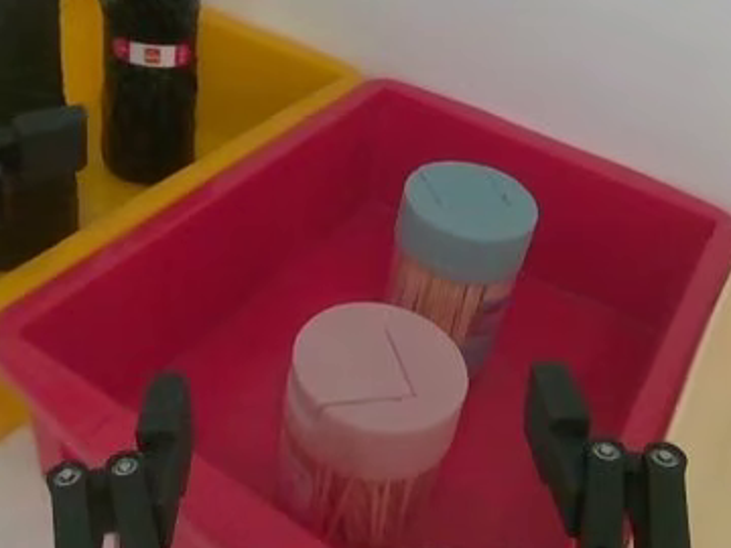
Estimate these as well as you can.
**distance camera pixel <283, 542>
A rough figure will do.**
Looks like 20cm.

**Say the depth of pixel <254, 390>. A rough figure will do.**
That's 31cm.

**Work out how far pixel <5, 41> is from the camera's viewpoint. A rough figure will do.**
Maybe 29cm.

